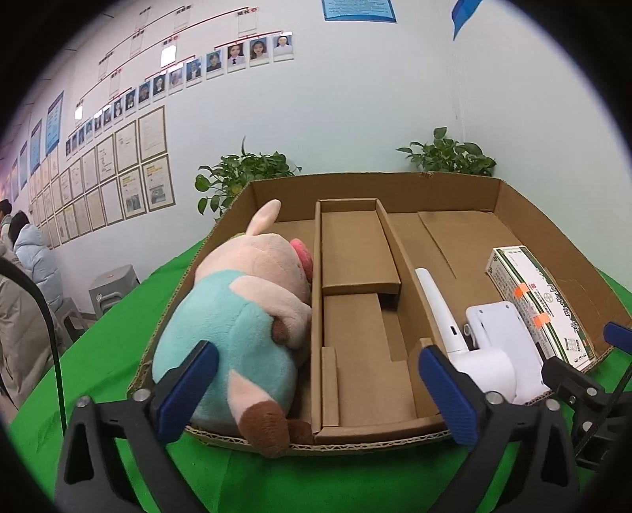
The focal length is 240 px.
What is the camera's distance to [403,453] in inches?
5.24

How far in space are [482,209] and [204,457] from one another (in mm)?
555

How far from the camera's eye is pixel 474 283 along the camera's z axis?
0.246 m

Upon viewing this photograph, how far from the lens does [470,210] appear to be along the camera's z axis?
15.62 inches

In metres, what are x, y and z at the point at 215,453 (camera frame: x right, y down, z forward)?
(-0.080, 0.144, 0.141)

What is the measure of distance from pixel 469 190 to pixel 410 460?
43.4 centimetres

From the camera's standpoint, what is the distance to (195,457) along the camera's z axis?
0.136 meters

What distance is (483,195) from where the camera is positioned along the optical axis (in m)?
0.379

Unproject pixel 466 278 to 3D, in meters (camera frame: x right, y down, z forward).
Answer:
(0.175, 0.010, 0.253)

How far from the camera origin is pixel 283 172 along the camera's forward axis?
4.720ft

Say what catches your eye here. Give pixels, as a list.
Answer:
- plush pig (245, 315)
- light jacket (36, 260)
- cardboard tray (525, 221)
- green cloth (355, 481)

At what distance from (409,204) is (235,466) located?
0.429 meters

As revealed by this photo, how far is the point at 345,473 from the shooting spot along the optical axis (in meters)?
0.127

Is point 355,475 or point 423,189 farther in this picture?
point 423,189

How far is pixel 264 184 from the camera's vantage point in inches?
15.00

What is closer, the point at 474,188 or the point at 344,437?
the point at 344,437

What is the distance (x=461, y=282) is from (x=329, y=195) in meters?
0.241
